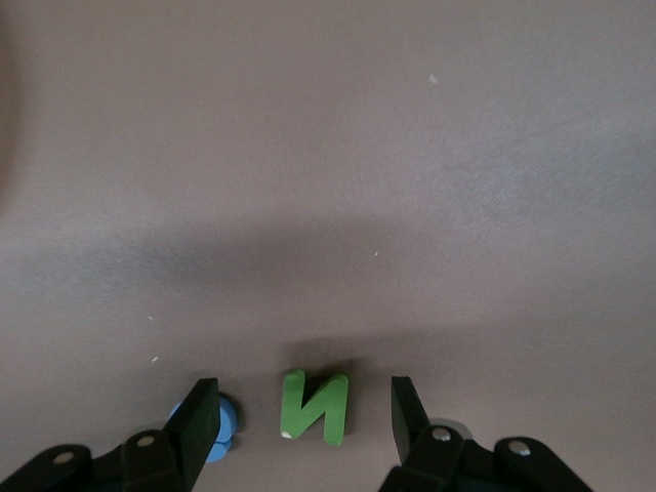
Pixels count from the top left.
Depth estimate for the spot at x=364, y=375, please. [inches] Answer: Along the camera's viewing axis, the spot at x=364, y=375 is 7.3 inches out.
Distance, the spot at x=361, y=188 to the spot at x=221, y=94 (inches)? Answer: The straight-line distance between the spot at x=361, y=188 and the spot at x=221, y=94 is 3.1 inches.
How far is the spot at x=563, y=345 from me, looking through this camera (inches)? Answer: Relative to the camera, the spot at x=563, y=345 sits at a depth of 7.0 inches.
Is it more than 12 inches from the camera to the spot at x=221, y=94? Yes or no? Answer: No
Can you estimate how far the spot at x=364, y=375 is from the spot at x=563, y=345 (inches)? Answer: The vector from the spot at x=563, y=345 to the spot at x=364, y=375 has a length of 3.6 inches.
Q: distance between the spot at x=174, y=190 and the spot at x=402, y=88 (inches)? Answer: The spot at x=174, y=190 and the spot at x=402, y=88 are 4.5 inches apart.
What's the depth to the spot at x=361, y=188 (inches)? Answer: The distance from the camera to the spot at x=361, y=188 is 7.1 inches.
How far does the camera sit from the spot at x=628, y=85 (inches)? Answer: The estimated depth of the spot at x=628, y=85 from the camera is 6.6 inches.
